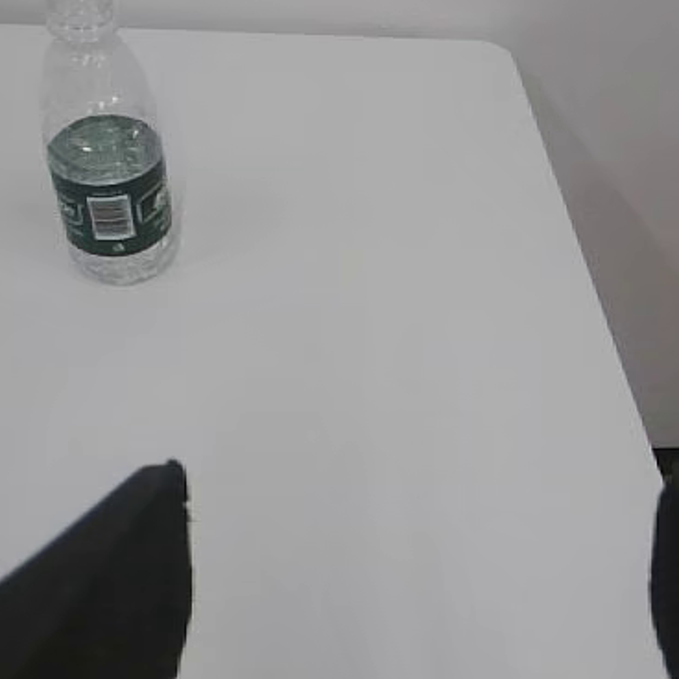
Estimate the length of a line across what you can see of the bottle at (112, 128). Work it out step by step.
Actual size ≈ 5.5 cm
Opposite edges: (45, 142), (155, 120)
Apparent size = √((155 − 45)² + (142 − 120)²) = 112 px
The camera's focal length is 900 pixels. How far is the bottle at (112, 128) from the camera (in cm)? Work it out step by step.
Depth = focal length × actual size / apparent size = 900 × 5.5 / 112 = 44.2 cm
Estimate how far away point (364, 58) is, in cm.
72.8
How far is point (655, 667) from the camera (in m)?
0.408
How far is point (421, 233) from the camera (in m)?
0.593
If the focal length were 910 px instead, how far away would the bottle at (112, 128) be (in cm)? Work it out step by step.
Depth = focal length × actual size / apparent size = 910 × 5.5 / 112 = 44.7 cm
